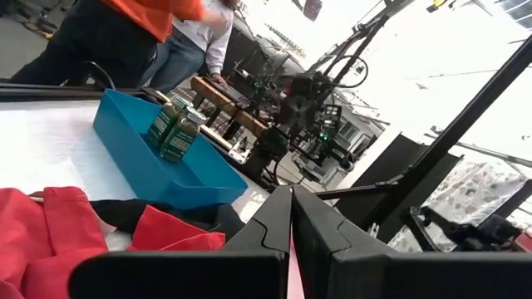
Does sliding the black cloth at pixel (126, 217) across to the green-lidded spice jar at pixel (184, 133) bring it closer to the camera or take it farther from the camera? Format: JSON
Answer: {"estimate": "farther"}
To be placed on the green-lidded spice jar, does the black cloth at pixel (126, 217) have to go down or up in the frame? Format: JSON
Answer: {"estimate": "up"}
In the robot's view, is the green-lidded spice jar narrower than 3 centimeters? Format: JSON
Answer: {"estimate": false}
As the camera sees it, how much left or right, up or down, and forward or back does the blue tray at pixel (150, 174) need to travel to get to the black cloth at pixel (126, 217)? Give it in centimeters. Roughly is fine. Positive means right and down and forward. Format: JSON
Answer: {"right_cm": 0, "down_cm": 4, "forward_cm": -6}
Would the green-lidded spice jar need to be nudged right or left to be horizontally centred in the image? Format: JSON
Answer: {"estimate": "right"}
